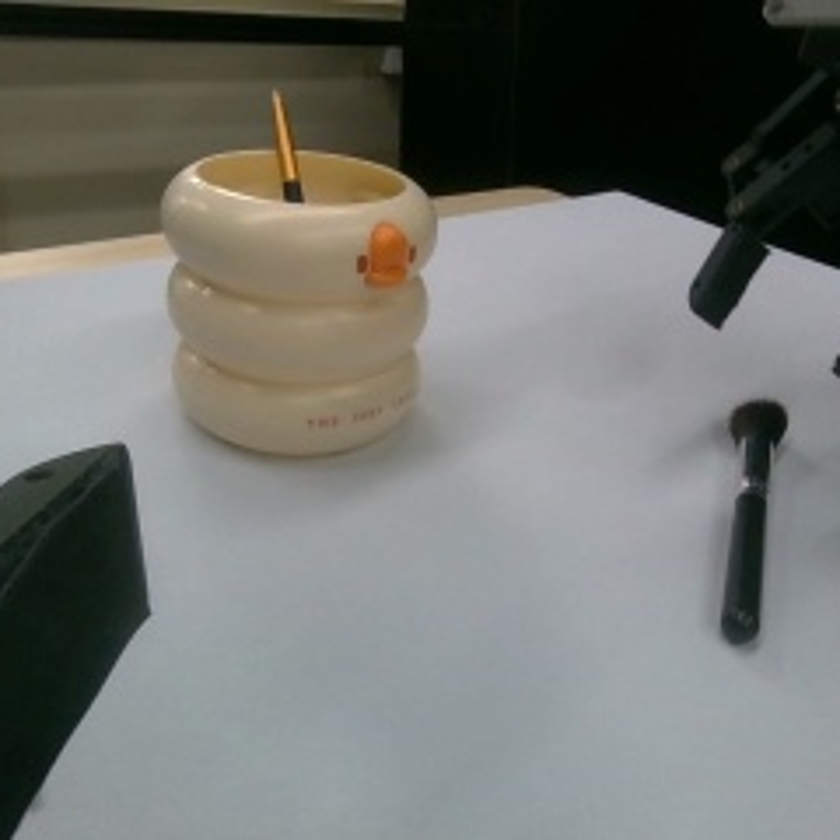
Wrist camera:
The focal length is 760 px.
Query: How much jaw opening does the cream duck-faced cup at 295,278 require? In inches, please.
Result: 3.7 in.
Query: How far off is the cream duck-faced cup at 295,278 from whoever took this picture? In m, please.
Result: 0.255 m.
